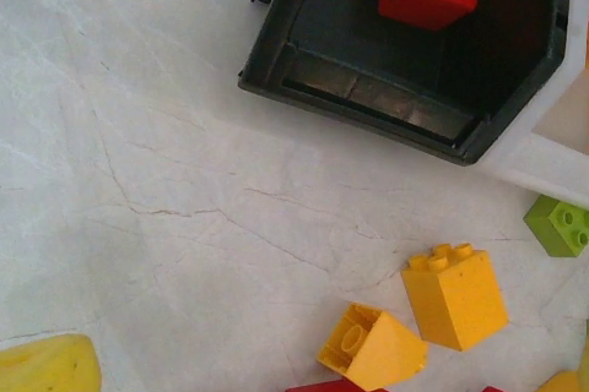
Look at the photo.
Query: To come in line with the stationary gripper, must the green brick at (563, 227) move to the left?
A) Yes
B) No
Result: A
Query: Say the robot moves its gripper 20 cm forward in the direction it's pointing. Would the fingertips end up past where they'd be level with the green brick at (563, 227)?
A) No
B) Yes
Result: B
